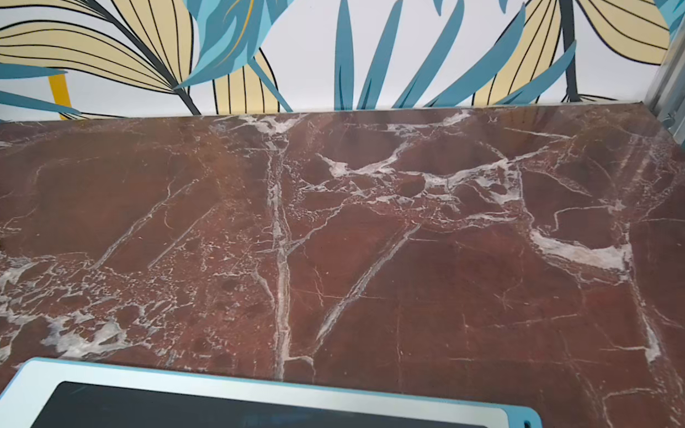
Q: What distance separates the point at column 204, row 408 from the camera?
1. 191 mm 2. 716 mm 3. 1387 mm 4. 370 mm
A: 1.
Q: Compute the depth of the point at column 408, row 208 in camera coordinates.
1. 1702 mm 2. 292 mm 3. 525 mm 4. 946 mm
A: 2.
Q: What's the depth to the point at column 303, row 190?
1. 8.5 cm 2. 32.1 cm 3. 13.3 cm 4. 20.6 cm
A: 2.
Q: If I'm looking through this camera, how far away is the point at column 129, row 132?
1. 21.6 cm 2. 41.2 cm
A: 2.
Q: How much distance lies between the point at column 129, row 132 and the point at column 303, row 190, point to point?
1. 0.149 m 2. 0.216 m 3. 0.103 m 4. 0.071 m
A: 2.
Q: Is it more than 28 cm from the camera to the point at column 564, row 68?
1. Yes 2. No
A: 1.
